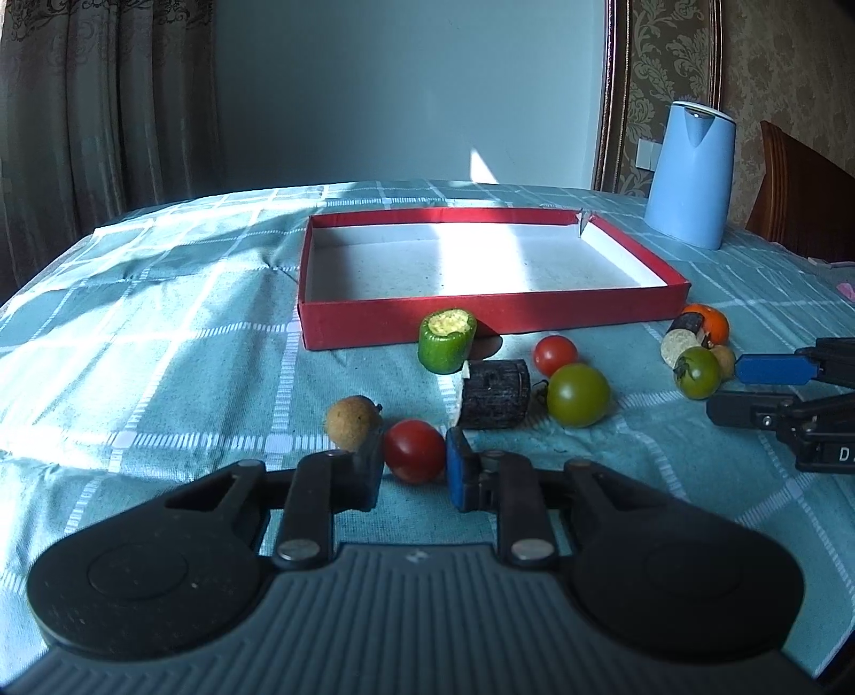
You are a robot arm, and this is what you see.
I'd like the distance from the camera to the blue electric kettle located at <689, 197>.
49 cm
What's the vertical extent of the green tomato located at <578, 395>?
3 cm
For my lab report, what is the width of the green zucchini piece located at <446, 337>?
3 cm
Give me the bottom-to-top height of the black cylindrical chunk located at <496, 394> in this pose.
3 cm
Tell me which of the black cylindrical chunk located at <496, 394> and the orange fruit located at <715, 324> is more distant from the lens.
the orange fruit
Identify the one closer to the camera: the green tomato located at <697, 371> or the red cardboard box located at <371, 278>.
the green tomato
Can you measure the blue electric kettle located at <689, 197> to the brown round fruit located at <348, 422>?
62 cm
